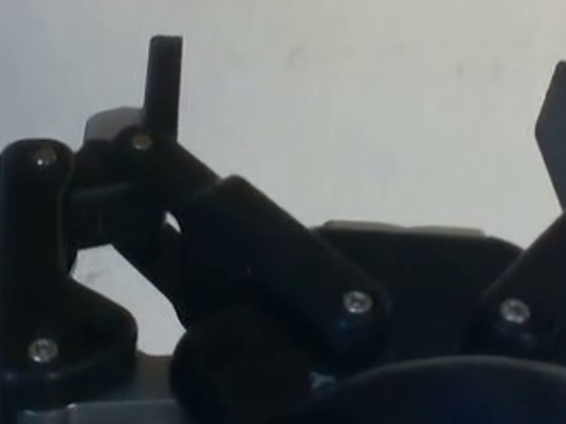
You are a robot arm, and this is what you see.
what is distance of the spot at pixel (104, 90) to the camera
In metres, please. 0.522 m
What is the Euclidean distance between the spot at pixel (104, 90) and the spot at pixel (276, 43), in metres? 0.090 m
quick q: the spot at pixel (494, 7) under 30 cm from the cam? No
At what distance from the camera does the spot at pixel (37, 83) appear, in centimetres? 51.8 cm
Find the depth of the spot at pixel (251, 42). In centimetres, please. 51.0 cm
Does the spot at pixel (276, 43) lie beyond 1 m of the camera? No
